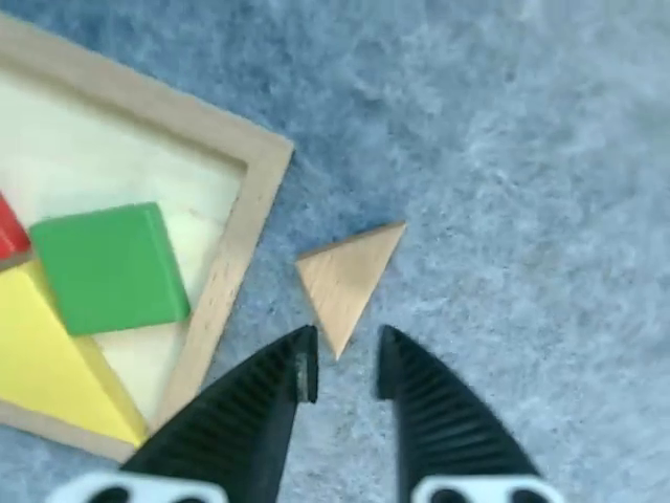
1. Is distance camera to the spot at pixel <537, 88> smaller than 71 mm?
No
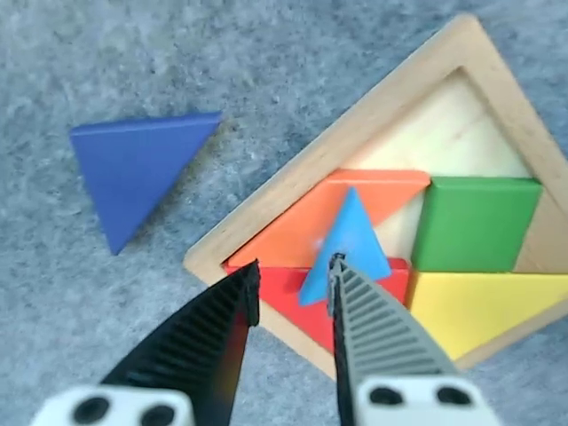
2. Is distance camera to the tray @ <355, 133> smaller than 200 mm?
Yes
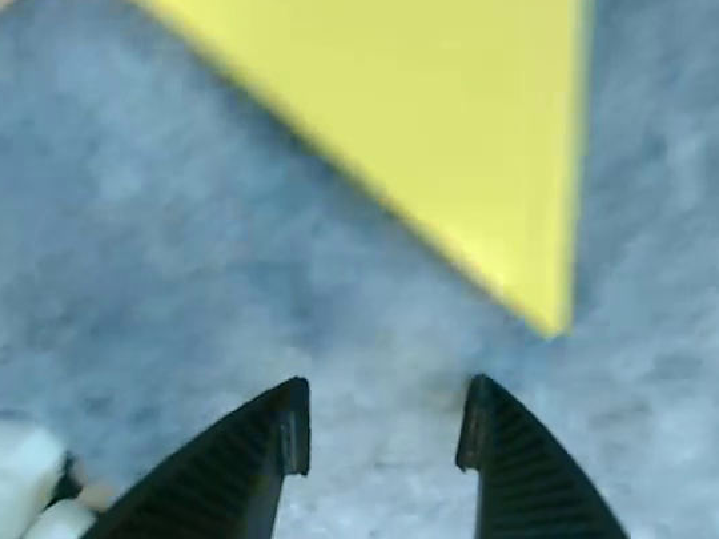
3. Is distance camera to the yellow triangle @ <441, 96> smaller than 60 mm?
No
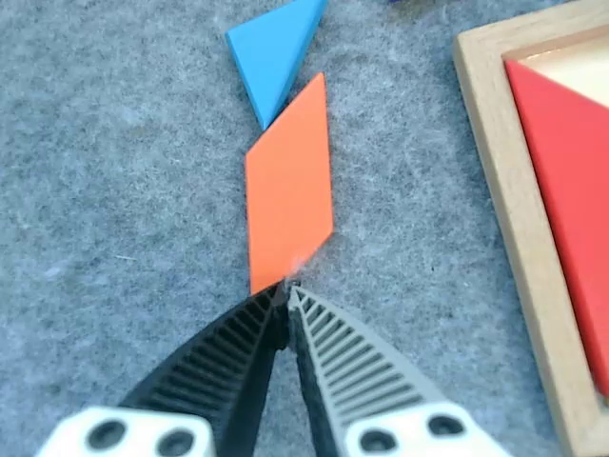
4. Is distance camera to the spot at pixel <70, 246> smaller than 80 mm?
No
